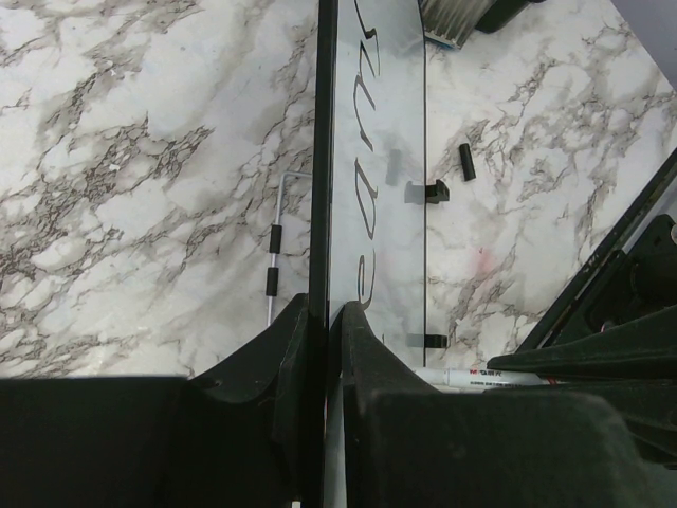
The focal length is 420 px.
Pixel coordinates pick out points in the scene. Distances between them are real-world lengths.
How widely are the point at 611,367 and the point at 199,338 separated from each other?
301 millimetres

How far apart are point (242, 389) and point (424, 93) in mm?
445

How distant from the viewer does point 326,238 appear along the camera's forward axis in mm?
129

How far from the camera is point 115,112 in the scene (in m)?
0.359

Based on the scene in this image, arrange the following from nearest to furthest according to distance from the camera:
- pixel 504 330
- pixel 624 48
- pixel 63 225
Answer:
pixel 63 225, pixel 504 330, pixel 624 48

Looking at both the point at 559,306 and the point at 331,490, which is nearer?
the point at 331,490

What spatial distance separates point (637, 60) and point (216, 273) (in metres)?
0.627

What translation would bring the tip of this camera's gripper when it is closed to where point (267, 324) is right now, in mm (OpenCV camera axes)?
(-60, 40, 224)

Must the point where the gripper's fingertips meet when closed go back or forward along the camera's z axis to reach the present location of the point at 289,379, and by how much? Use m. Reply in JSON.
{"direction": "back", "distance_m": 0.061}

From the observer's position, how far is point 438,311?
0.430 meters

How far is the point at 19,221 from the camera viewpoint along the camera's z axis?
32.8cm

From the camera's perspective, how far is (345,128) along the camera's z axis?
15.1cm

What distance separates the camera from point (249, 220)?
1.254 feet

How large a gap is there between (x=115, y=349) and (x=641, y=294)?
0.575 metres

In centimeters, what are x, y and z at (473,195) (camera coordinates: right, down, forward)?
(14.7, -7.1, 46.0)

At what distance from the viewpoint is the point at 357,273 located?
0.535 feet

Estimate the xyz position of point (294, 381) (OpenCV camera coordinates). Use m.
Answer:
(-0.011, 0.029, 0.097)

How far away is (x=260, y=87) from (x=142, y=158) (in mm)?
130

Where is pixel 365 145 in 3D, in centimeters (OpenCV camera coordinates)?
(1.1, -5.0, 18.3)

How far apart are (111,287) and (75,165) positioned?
10.7 cm

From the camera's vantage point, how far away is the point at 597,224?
1.672 ft

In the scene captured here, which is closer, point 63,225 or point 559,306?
point 63,225

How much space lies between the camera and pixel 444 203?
0.448 m

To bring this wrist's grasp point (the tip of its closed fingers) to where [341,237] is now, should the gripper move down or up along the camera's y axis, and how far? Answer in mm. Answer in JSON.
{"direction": "up", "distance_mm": 26}

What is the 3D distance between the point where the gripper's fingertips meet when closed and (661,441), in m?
0.141

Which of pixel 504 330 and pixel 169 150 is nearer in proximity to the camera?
pixel 169 150

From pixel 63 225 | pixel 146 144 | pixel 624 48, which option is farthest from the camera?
pixel 624 48
